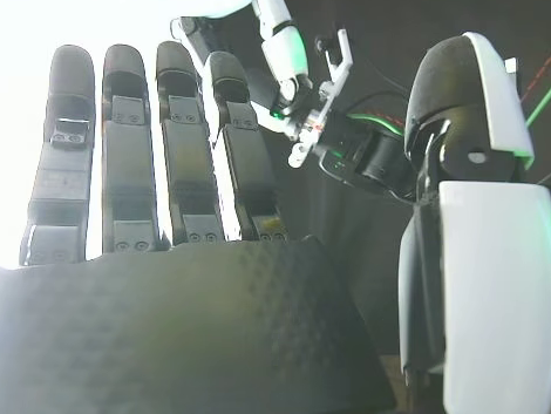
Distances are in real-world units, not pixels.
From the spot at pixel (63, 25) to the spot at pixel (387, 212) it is 76 cm.
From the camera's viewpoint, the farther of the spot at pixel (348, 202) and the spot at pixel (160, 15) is the spot at pixel (348, 202).
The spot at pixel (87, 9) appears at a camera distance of 39 cm.
